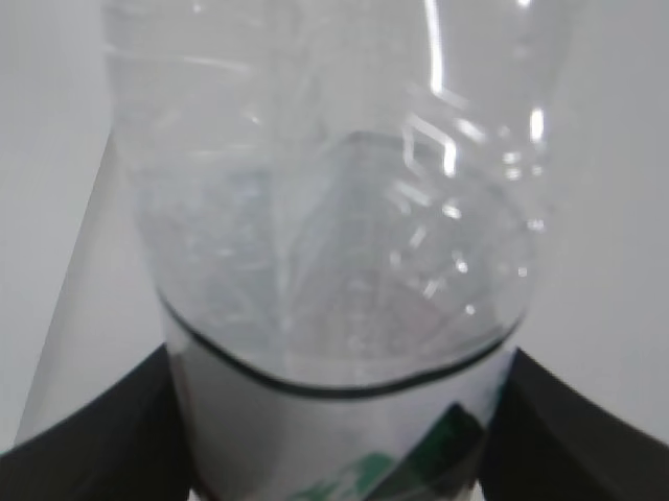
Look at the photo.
**Question:** Which is further into the scene, the point at (83, 109) or the point at (633, 249)?
**Answer:** The point at (83, 109).

**Question:** Ranking the point at (639, 44) and the point at (88, 302) by distance from the camera, which comes out farther?
**Answer:** The point at (88, 302).

**Question:** What's the depth of the point at (96, 326) in this frame, in mm? No need to be exact.
**Answer:** 375 mm.

**Question:** Camera distance of the point at (23, 361), in mm? No need to be exact.
**Answer:** 407 mm.

**Question:** I need the actual distance from the point at (31, 279) to the point at (639, 44), not the on-screen one. Use mm. No need to be exact.
**Answer:** 455 mm.

